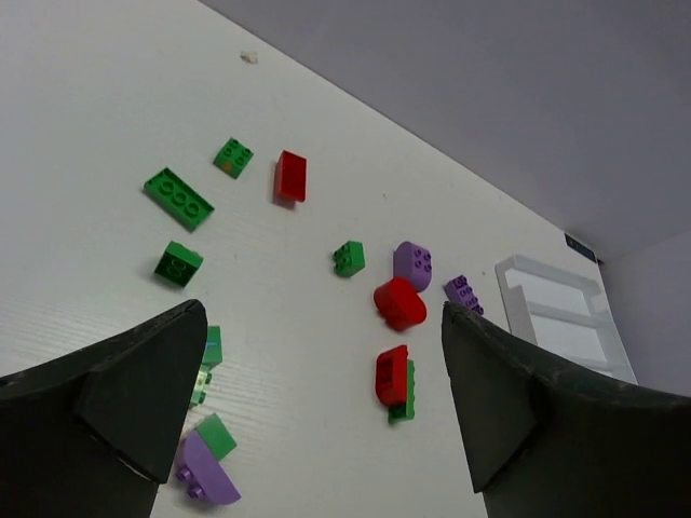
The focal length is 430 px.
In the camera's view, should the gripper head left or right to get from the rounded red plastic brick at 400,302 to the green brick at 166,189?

left

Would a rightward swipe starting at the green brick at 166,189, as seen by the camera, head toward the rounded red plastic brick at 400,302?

yes

